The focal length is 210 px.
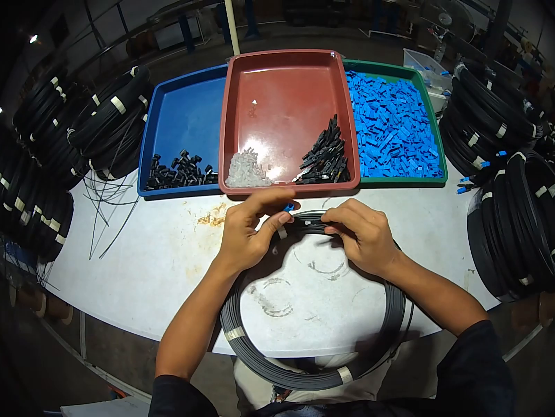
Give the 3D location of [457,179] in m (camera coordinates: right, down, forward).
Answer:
(0.444, -0.075, 0.388)

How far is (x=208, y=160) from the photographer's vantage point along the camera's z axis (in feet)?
1.465

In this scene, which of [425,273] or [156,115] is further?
[156,115]

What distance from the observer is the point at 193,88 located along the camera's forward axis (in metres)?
0.473

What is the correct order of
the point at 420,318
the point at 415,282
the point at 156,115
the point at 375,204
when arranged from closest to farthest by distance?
the point at 415,282 < the point at 420,318 < the point at 375,204 < the point at 156,115

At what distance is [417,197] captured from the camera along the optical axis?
386 millimetres

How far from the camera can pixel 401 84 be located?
417mm

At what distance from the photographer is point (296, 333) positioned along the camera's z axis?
0.294 meters

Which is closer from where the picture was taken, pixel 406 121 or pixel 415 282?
pixel 415 282

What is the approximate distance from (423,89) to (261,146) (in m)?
0.439

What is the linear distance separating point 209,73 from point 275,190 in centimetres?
44.0

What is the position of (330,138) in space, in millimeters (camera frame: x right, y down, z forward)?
(108, -146, 420)

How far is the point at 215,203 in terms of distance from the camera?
1.395 ft

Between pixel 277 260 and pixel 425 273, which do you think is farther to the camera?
pixel 277 260

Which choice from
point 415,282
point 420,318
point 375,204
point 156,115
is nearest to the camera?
point 415,282

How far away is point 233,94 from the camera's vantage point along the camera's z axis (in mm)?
428

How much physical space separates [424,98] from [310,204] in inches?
16.00

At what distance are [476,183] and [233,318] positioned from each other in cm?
61.3

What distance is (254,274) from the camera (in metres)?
0.349

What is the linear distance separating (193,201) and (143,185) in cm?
14.7

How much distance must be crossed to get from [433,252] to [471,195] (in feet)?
0.701

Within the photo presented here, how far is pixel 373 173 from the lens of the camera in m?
0.394

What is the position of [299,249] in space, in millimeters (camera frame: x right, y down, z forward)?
(38, 70, 364)
